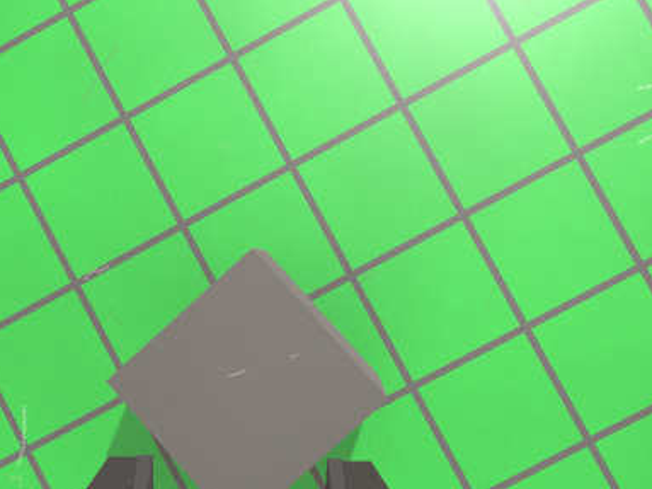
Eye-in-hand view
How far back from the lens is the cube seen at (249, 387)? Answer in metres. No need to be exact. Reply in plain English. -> The cube seen at (249, 387) appears at a camera distance of 0.16 m.
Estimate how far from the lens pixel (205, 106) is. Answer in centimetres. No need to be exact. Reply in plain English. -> Measured from the camera, pixel (205, 106) is 20 cm away.
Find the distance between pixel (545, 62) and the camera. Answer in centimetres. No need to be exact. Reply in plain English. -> The camera sees pixel (545, 62) at a depth of 20 cm.
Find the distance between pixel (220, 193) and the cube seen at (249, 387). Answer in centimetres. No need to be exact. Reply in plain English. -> The direct distance between pixel (220, 193) and the cube seen at (249, 387) works out to 5 cm.
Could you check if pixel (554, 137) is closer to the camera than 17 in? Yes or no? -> yes
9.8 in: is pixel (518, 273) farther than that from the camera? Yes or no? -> no
